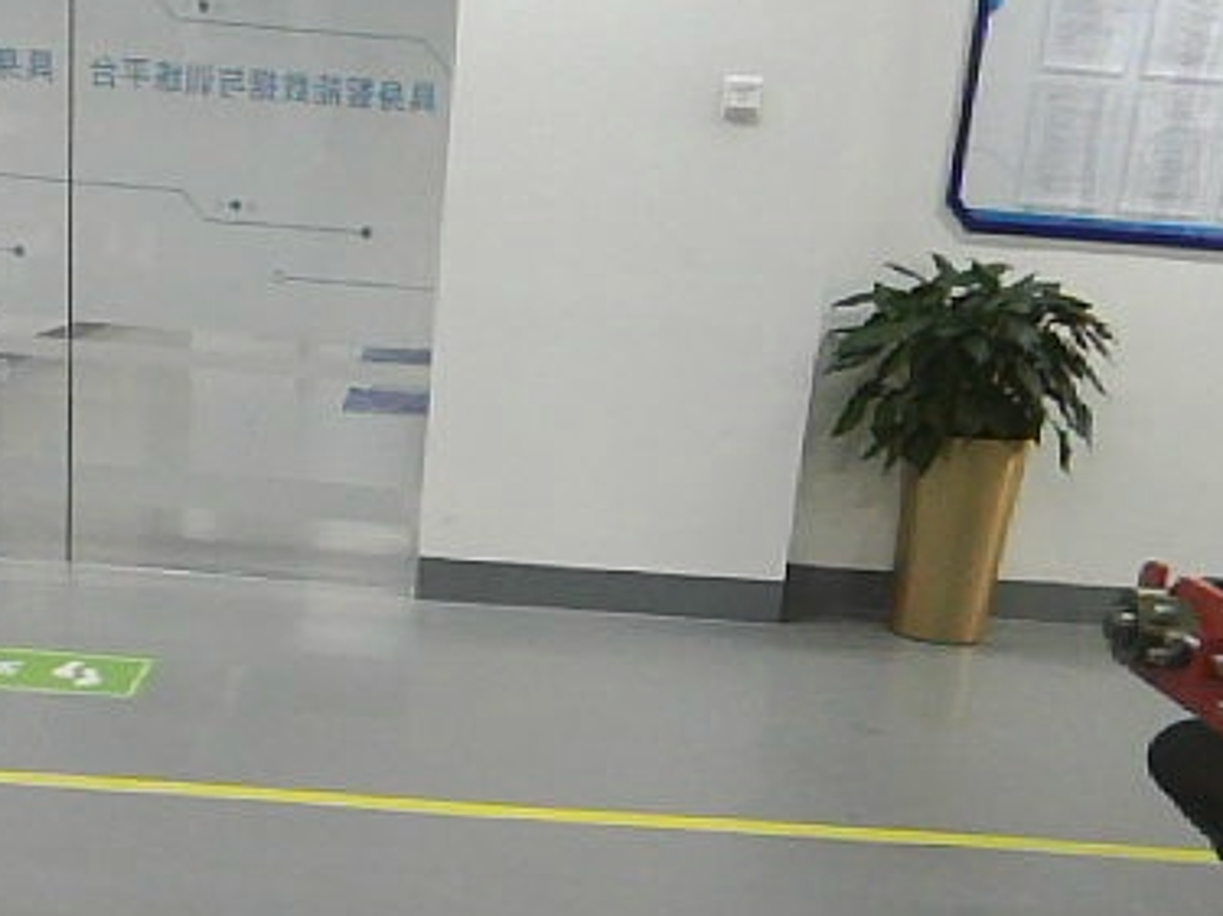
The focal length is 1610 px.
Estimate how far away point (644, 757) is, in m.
3.127
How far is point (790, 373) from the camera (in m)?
4.140
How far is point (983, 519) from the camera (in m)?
4.132
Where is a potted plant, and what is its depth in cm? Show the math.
Pixel: (966, 356)
Edges: (909, 632), (985, 262)
Size in the image = √((985 - 909)² + (632 - 262)²) = 378 px
True size ≈ 95.2 cm
Distance = focal length · true size / size in the image = 1610 · 95.2 / 378 = 405.5 cm
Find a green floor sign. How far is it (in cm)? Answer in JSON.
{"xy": [34, 669], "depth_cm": 337.5}
